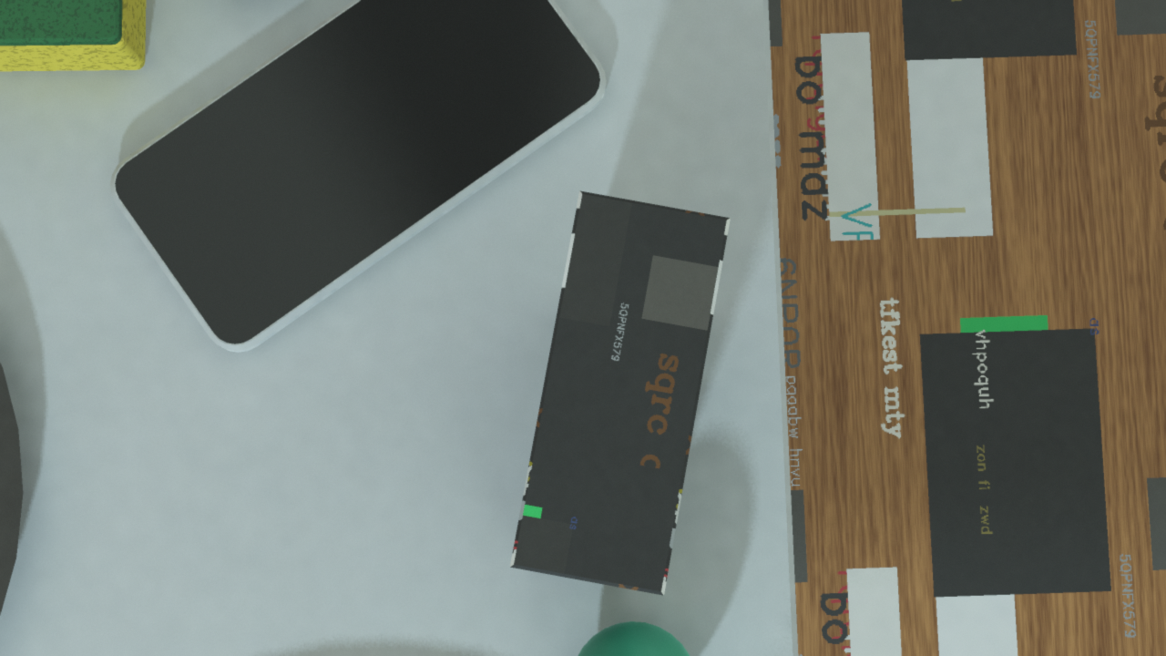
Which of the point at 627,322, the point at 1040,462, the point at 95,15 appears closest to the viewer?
the point at 627,322

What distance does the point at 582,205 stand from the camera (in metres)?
0.445

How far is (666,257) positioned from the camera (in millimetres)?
443

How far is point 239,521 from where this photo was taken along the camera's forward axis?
0.613 m

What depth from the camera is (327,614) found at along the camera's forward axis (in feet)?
2.000

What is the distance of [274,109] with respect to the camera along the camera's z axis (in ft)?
2.033

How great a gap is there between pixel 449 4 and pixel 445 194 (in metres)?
0.064

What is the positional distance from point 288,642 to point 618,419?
0.214m

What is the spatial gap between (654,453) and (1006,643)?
0.926 meters

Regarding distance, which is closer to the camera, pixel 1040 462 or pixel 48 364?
pixel 48 364

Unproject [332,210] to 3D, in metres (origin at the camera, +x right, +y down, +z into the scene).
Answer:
(-0.082, -0.039, 0.616)

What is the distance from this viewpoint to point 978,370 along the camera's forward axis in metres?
1.322

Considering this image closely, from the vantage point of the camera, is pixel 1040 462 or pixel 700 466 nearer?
pixel 700 466

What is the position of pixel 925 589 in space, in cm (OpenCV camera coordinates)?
(23.7, 18.2, 130.5)

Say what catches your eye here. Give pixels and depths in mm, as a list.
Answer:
- box (620, 393): 440 mm

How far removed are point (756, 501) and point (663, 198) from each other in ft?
0.343

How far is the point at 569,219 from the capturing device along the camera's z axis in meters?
0.624

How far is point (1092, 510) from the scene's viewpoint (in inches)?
51.64
